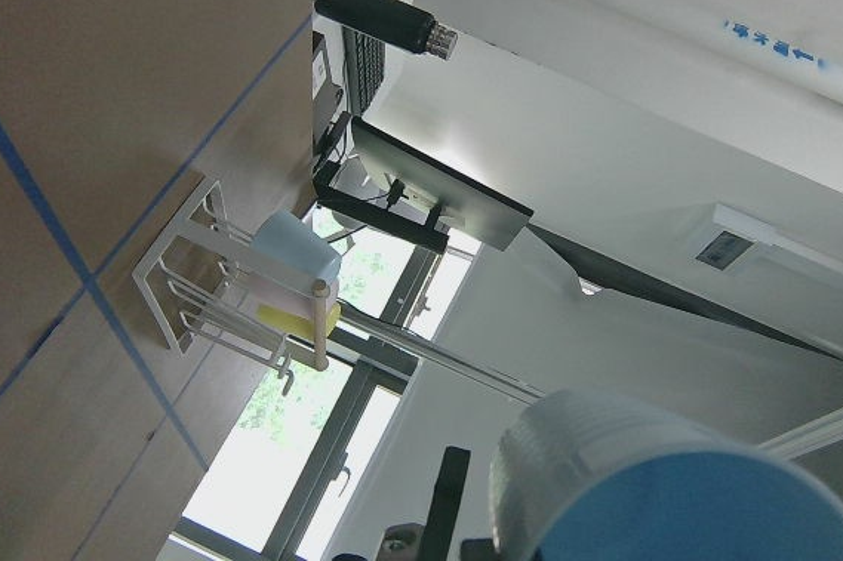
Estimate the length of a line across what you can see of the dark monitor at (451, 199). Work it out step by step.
Physical size ≈ 31.5 cm
Endpoints: (355, 148), (515, 234)
Size in the image = sqrt((515 - 355)^2 + (234 - 148)^2) = 182 px
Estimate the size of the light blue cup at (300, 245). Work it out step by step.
Physical size ≈ 9.0 cm
Endpoints: (263, 227), (340, 265)
Size in the image = sqrt((340 - 263)^2 + (265 - 227)^2) = 86 px
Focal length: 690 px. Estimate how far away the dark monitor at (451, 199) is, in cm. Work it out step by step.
Distance = focal length * physical size / size in the image = 690 * 31.5 / 182 = 119.4 cm
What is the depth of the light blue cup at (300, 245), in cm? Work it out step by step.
Distance = focal length * physical size / size in the image = 690 * 9.0 / 86 = 72.2 cm
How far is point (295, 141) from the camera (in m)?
0.953
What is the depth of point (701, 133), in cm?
236.0
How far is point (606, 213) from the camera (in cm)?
291.6
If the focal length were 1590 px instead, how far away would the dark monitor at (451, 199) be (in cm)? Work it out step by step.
Distance = focal length * physical size / size in the image = 1590 * 31.5 / 182 = 275.2 cm
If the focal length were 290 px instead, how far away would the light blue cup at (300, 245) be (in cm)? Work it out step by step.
Distance = focal length * physical size / size in the image = 290 * 9.0 / 86 = 30.3 cm
